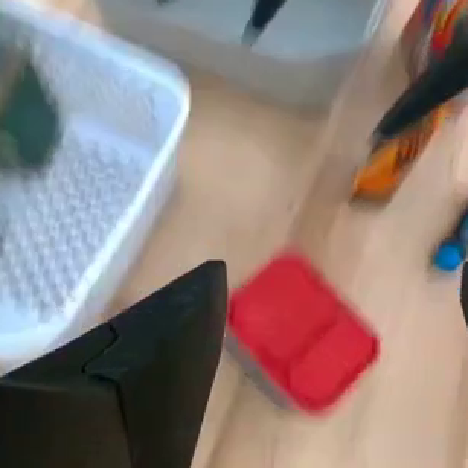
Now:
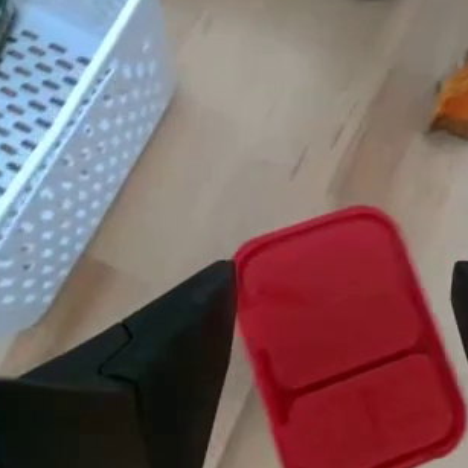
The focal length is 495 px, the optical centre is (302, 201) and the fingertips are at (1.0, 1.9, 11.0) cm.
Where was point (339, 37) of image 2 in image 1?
[289, 142]
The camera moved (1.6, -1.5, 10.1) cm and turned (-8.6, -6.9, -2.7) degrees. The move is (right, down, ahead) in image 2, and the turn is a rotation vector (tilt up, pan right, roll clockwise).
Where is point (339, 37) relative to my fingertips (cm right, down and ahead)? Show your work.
Match in image 1: (289, 142)
Lens distortion: small
Without the rotation = (289, 142) rotated by (8.6, 6.9, 2.7) degrees = (354, 65)
Disparity in y = 65 − 37 = 28 px
Pixels from centre = 65 − 201 = -136 px
Depth = (focal length × move down − pixels from centre × move ahead) ÷ disparity = (495 × (-1.5) − (-136) × 10.1) ÷ 28 = (-742.5 − (-1373.6)) ÷ 28 = 631.1 ÷ 28 = 22.5 cm
Right of the camera = (x − centre x) × depth ÷ focal length = (339 − 302) × 22.5 ÷ 495 = 1.7 cm
Down from the camera = (y − centre y) × depth ÷ focal length = (37 − 201) × 22.5 ÷ 495 = -7.5 cm
Offset = (right, down, depth) − fingertips = (1.7, -7.5, 22.5) − (1.0, 1.9, 11.0) = (0.7, -9.4, 11.5) cm
Is that point where the fingertips would close? no
